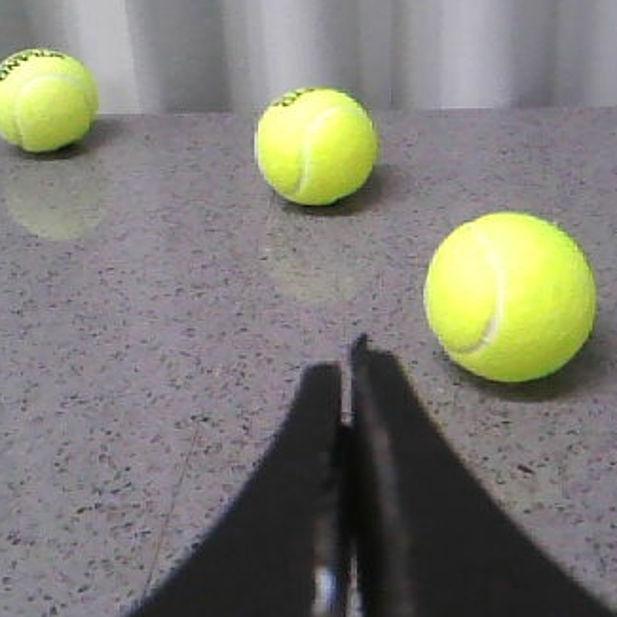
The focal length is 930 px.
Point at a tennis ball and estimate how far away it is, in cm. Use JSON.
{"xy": [511, 293], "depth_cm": 35.1}
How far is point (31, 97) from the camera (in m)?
0.59
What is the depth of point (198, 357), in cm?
40.7
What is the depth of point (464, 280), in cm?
36.2
